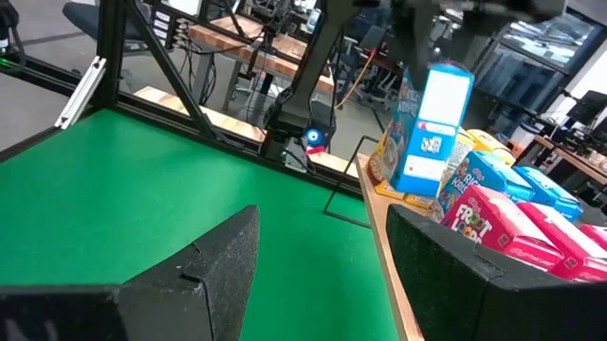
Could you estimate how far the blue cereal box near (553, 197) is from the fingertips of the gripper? The fingertips are 13.6 inches from the blue cereal box near (553, 197).
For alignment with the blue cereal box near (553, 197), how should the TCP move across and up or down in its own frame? The sideways and vertical offset from the gripper's axis to the blue cereal box near (553, 197) is 10.4 inches to the right and 3.5 inches down.
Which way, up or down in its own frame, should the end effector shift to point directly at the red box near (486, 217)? In the gripper's frame, the vertical direction toward the red box near (486, 217) is down.
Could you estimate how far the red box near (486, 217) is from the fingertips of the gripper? The fingertips are 7.4 inches from the red box near (486, 217).
